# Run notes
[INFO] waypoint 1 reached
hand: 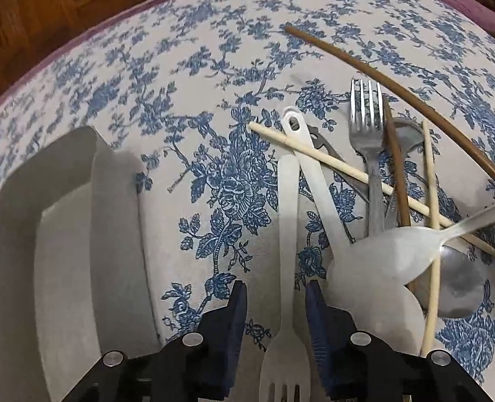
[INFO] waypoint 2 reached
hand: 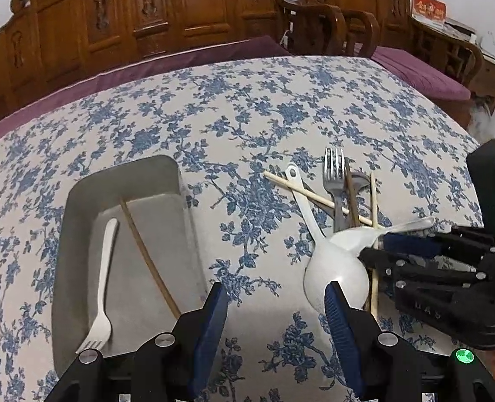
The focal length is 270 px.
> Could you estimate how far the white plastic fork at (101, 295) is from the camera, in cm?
20.9 centimeters.
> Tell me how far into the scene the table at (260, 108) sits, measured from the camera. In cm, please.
41.9 centimeters.
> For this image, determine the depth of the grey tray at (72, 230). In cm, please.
22.2 centimeters.
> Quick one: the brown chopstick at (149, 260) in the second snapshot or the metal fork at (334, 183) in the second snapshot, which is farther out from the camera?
The metal fork.
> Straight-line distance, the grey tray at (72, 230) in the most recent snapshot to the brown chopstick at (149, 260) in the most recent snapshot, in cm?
8.7 centimeters.
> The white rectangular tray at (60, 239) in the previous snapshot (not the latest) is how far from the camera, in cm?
17.4 centimeters.
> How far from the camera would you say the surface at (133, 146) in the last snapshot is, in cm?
36.5 centimeters.
